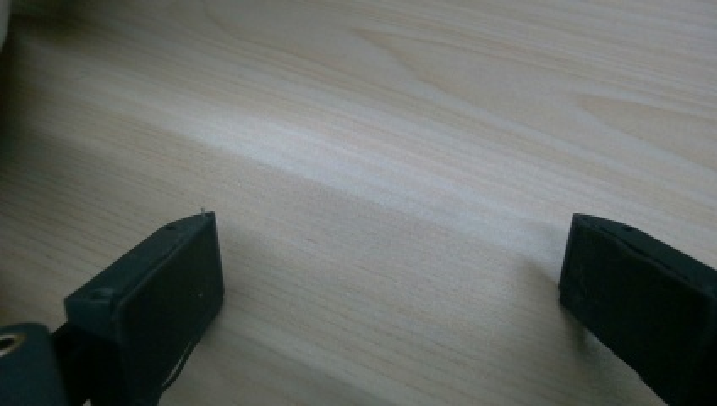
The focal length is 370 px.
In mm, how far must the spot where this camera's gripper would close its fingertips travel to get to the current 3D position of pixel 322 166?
28

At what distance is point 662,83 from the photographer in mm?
134

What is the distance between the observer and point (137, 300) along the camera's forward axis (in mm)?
54

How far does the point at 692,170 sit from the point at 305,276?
126mm

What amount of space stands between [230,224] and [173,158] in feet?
0.107

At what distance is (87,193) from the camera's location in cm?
11.4

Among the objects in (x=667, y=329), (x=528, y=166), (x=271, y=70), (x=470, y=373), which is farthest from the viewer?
(x=271, y=70)

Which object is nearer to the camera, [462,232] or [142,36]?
[462,232]

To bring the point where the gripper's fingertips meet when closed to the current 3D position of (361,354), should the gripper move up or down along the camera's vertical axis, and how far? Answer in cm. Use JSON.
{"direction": "down", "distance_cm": 3.2}

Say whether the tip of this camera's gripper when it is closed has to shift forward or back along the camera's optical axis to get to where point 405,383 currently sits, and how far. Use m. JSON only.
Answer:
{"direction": "back", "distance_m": 0.023}

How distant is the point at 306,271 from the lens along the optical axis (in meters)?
0.102

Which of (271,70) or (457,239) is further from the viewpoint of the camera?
(271,70)

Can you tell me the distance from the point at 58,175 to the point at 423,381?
4.99 inches

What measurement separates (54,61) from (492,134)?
16.6 cm

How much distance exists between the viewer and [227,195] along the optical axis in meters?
0.113

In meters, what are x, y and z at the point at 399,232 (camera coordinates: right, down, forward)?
(0.012, 0.009, 0.107)

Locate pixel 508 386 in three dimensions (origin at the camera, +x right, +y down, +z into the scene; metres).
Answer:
(0.036, 0.045, 0.089)

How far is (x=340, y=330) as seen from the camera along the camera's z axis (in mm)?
95

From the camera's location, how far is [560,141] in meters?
0.122

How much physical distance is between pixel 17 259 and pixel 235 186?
0.063 metres

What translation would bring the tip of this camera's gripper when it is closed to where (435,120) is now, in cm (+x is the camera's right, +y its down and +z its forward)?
(1.8, -3.5, 1.4)

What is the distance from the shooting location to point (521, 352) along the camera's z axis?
0.302ft

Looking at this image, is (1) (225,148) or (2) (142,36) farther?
(2) (142,36)

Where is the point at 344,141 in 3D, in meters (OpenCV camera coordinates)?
(-0.005, -0.020, 0.122)

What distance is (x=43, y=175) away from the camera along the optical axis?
0.117m

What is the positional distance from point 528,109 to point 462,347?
85mm

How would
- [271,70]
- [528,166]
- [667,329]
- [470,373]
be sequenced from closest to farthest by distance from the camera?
[667,329], [470,373], [528,166], [271,70]
